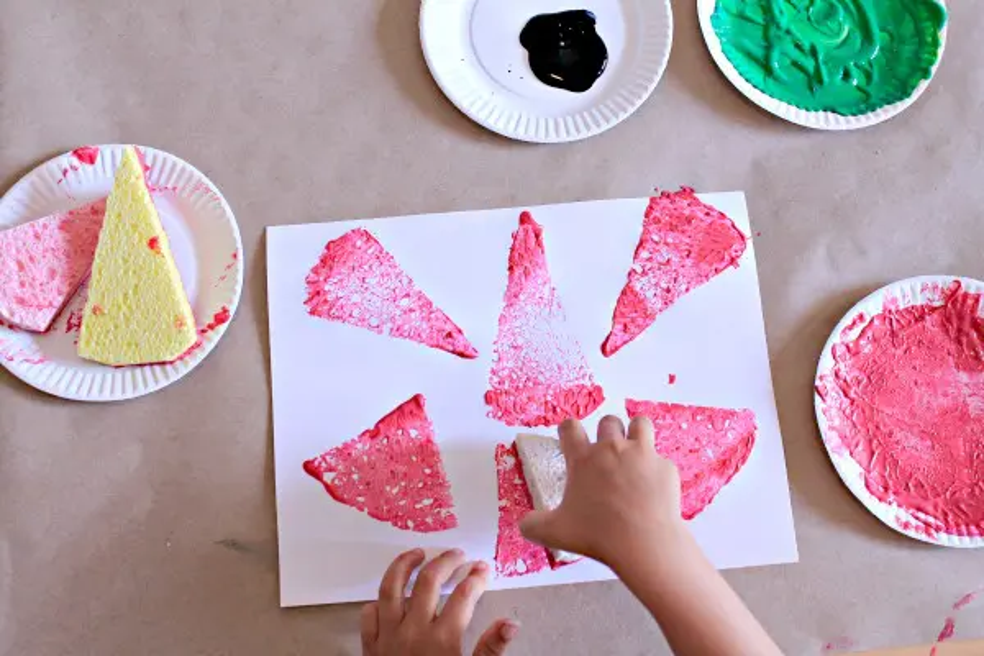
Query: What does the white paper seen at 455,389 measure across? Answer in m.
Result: 0.281 m, roughly.
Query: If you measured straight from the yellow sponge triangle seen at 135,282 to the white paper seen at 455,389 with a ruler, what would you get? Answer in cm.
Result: Looks like 19.0 cm.
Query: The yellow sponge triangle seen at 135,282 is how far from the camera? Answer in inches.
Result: About 29.4 in.
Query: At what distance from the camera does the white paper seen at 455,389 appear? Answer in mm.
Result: It's about 756 mm away.
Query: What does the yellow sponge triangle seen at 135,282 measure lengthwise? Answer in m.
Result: Best guess, 0.122 m.
